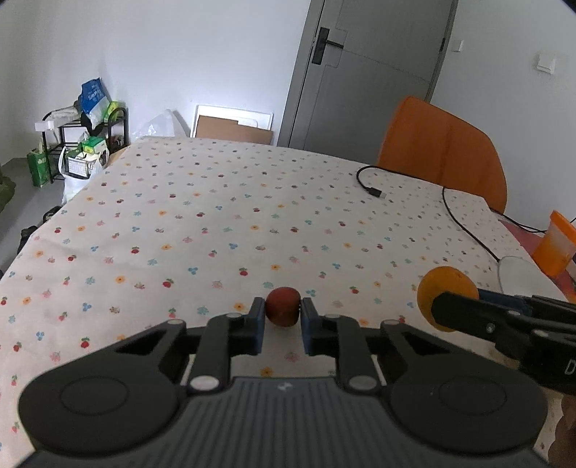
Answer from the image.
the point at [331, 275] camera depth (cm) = 21.8
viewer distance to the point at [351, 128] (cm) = 154.3
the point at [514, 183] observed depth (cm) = 81.1
